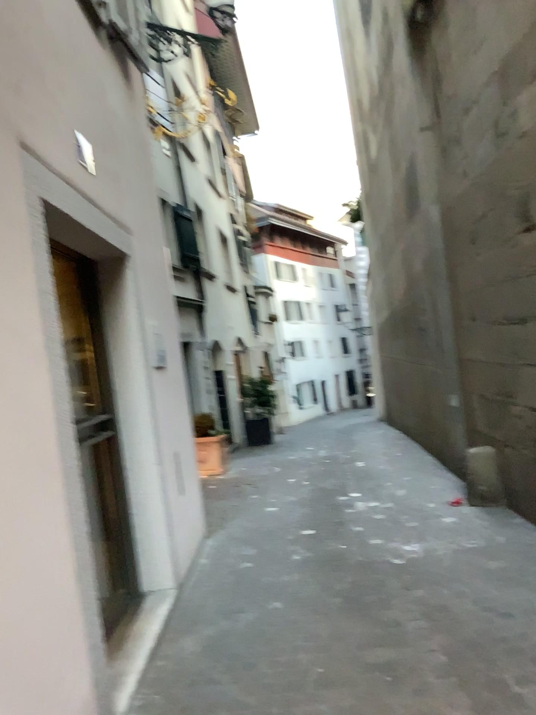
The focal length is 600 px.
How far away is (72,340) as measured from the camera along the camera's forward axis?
352 centimetres

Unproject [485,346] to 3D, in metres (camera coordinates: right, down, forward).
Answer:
(1.71, -0.03, 4.65)

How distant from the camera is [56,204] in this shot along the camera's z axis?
2.44 meters

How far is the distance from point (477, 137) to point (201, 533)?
12.2ft

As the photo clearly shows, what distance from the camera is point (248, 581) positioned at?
3.78 m

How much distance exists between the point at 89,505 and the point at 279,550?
1562 millimetres

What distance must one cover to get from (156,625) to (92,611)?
1071mm

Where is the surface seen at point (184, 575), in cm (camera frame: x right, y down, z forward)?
(-54, 149, 393)

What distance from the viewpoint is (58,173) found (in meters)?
2.51

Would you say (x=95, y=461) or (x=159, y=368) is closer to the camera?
(x=95, y=461)

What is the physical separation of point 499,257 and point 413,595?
2409 mm

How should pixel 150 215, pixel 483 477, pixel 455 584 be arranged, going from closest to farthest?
1. pixel 455 584
2. pixel 150 215
3. pixel 483 477

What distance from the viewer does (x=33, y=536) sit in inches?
70.5

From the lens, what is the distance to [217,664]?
107 inches

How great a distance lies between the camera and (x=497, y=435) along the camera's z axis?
15.2 ft

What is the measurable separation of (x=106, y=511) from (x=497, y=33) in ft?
13.2

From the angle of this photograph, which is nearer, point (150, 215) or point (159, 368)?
point (159, 368)

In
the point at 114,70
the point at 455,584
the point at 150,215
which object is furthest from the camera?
the point at 150,215

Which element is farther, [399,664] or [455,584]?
[455,584]

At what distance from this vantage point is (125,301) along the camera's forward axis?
11.9 feet

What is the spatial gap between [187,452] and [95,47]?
275cm

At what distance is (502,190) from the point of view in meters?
4.17

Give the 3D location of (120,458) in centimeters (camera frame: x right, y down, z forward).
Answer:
(-89, 65, 359)
